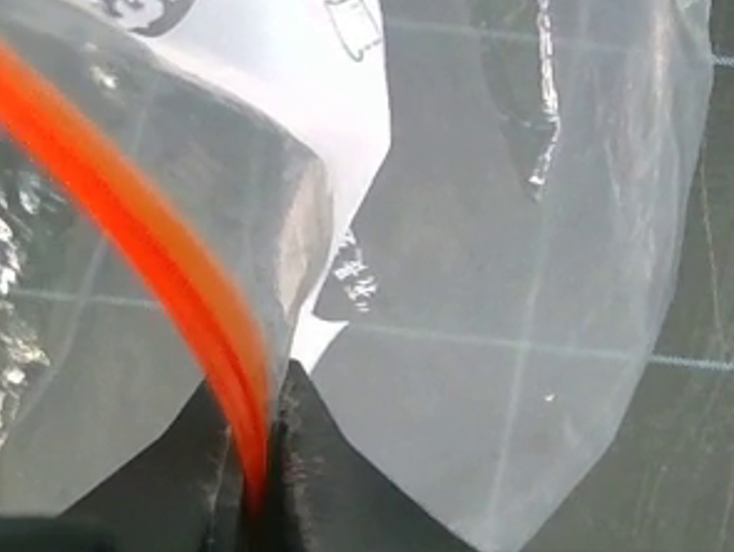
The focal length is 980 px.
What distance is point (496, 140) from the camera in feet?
1.100

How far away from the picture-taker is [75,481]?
366 millimetres

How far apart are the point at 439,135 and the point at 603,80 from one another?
2.29 inches

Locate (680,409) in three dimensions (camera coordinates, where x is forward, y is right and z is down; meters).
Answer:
(0.376, 0.116, 0.049)

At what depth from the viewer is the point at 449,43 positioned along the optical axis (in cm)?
32.4

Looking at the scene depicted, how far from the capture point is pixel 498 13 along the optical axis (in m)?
0.324

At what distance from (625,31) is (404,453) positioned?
169 millimetres

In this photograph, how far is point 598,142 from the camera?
1.119 ft

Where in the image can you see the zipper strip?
(182, 274)

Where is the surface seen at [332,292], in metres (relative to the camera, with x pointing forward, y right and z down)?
(0.345, -0.013, 0.006)

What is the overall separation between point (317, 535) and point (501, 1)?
0.270m

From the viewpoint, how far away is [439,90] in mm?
327

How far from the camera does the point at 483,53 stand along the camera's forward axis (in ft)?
1.071

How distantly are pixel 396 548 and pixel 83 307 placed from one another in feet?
0.944

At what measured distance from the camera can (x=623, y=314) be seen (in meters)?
0.363

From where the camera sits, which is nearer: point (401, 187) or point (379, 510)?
point (379, 510)

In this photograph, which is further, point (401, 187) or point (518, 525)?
point (518, 525)

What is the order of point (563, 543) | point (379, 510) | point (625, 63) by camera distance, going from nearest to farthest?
point (379, 510) → point (625, 63) → point (563, 543)
